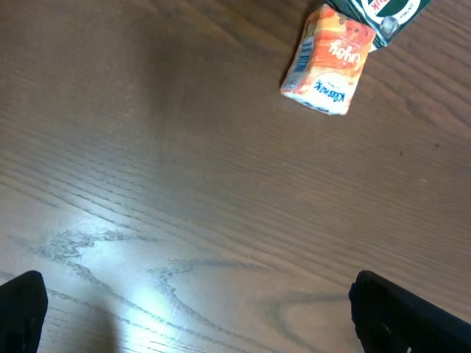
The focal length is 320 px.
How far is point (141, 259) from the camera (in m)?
0.28
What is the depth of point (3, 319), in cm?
7.5
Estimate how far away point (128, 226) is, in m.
0.28
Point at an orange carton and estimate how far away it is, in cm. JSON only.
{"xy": [321, 82], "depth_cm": 25.1}
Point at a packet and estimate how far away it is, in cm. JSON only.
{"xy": [388, 15], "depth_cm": 25.4}
